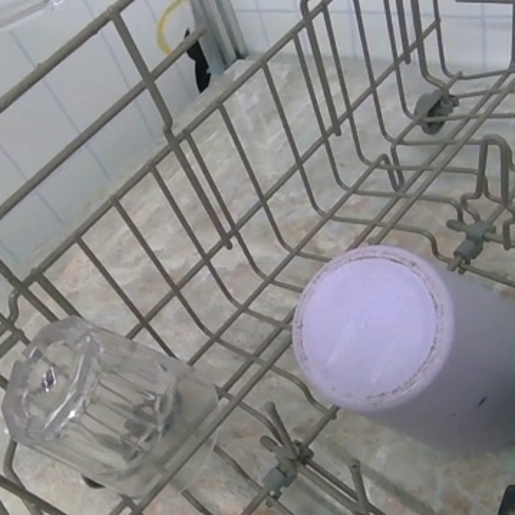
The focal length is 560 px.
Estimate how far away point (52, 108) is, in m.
0.634
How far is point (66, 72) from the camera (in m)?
0.629
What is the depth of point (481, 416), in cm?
22.6
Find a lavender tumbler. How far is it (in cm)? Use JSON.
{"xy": [409, 345], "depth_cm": 18.8}
